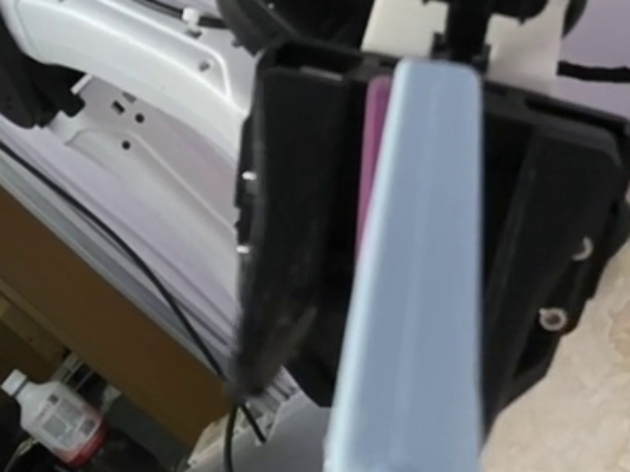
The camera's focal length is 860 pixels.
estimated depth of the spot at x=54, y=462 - 3.195 metres.
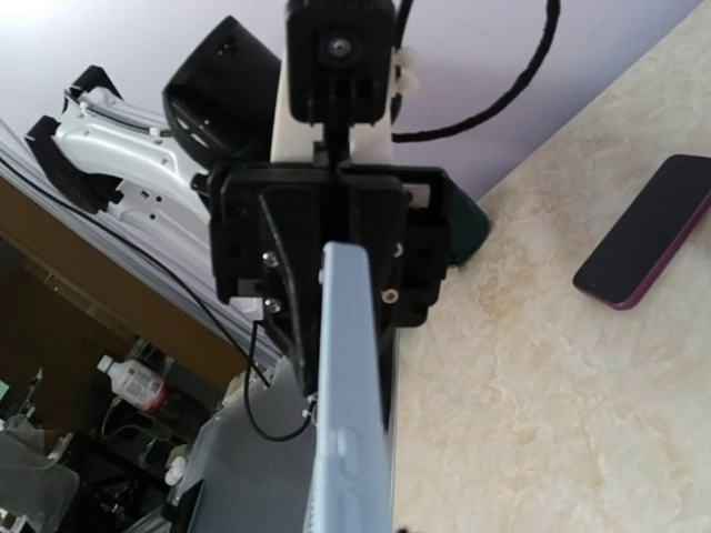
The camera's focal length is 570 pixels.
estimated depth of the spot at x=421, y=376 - 0.565 metres.
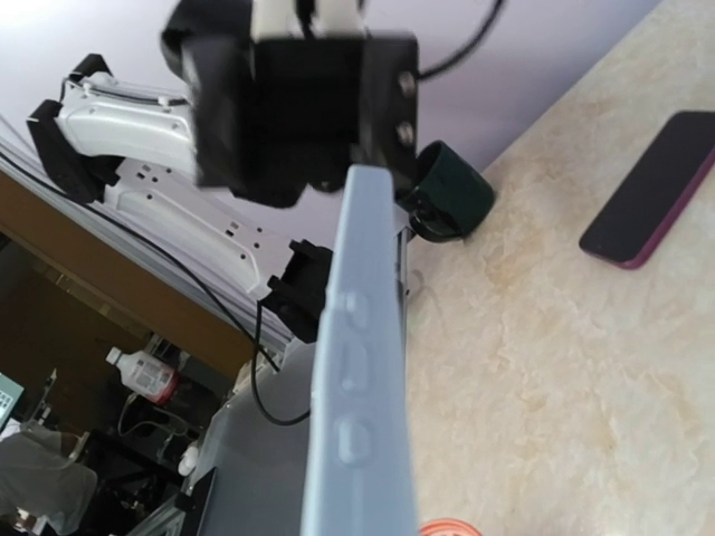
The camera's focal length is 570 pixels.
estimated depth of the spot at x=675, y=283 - 0.340 metres.
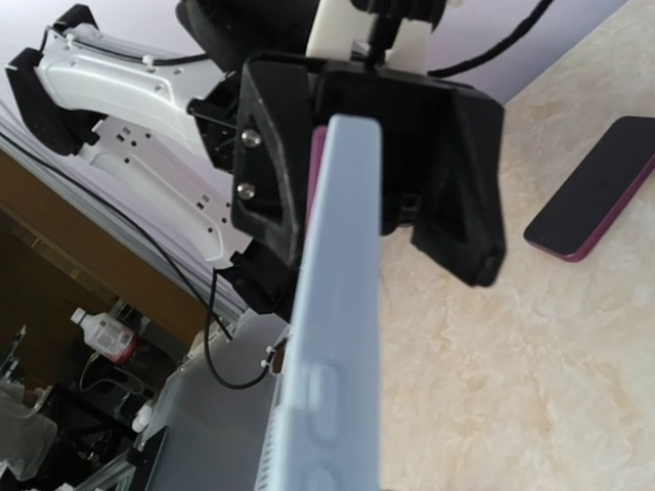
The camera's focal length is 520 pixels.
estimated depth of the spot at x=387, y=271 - 0.602 metres.
